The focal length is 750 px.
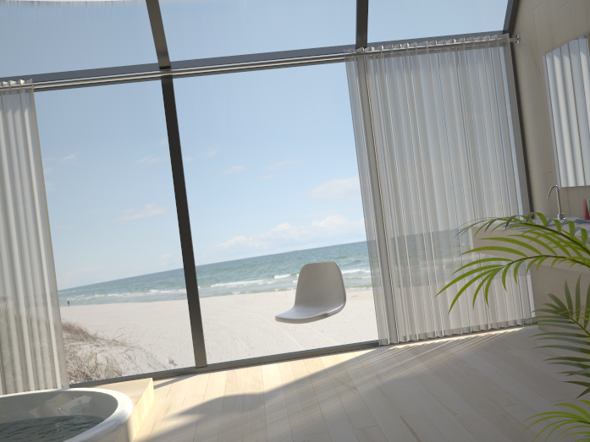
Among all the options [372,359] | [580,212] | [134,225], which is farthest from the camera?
[134,225]

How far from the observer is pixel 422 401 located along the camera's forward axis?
380cm

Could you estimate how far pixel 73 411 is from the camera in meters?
4.45

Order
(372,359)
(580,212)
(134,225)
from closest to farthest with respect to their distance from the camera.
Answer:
(580,212) < (372,359) < (134,225)

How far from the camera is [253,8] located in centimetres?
1542

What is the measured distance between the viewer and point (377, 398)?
398 centimetres

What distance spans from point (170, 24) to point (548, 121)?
38.4 feet

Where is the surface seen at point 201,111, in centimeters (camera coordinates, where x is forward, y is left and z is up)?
(1540, 189, 223)

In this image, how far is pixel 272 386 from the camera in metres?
4.56

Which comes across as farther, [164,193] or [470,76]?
[164,193]

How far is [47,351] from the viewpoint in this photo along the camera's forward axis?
509 centimetres

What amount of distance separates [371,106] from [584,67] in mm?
1519

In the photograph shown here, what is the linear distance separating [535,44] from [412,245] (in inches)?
63.1

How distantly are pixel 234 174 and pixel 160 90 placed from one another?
88.6 inches

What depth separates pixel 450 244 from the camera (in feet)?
17.0

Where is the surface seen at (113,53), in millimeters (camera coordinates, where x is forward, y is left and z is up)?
(15067, 3591, 3335)

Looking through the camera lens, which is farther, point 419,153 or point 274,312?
point 274,312

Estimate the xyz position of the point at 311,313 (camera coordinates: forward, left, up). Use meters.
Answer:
(4.76, -0.11, -0.59)

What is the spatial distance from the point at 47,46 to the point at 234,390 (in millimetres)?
11801

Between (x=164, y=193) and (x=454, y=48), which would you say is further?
(x=164, y=193)

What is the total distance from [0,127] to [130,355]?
35.0 feet

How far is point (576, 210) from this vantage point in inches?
182

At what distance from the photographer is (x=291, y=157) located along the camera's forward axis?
15.5m
